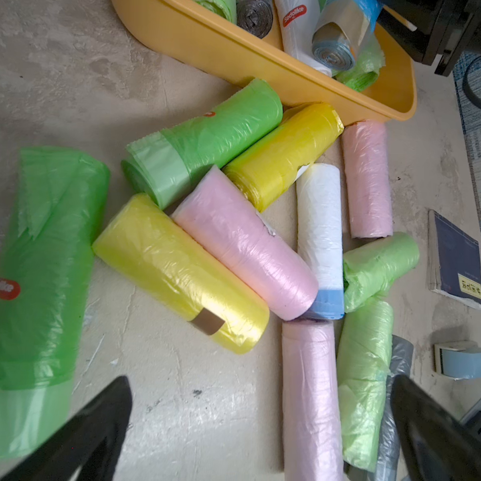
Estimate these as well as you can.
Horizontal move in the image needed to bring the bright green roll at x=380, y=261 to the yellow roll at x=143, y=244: left.
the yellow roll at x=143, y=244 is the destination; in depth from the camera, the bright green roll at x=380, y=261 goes closer
